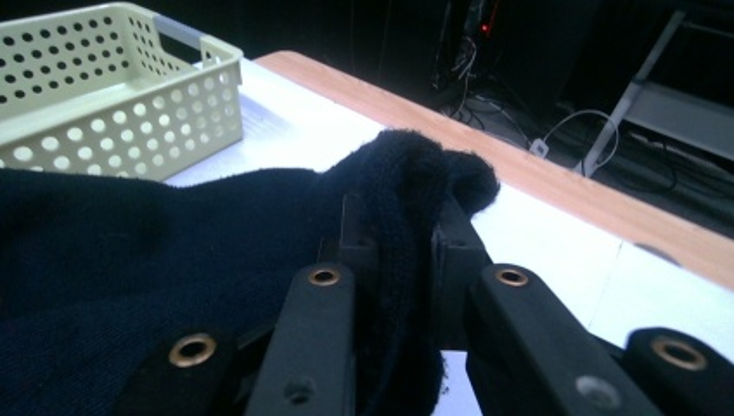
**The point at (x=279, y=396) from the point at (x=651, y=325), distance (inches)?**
11.5 inches

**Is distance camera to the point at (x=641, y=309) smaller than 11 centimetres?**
No

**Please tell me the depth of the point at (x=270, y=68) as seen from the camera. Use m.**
0.533 metres

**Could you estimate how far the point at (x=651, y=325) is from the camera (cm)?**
25.0 centimetres

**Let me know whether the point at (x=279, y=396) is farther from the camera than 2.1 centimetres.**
Yes

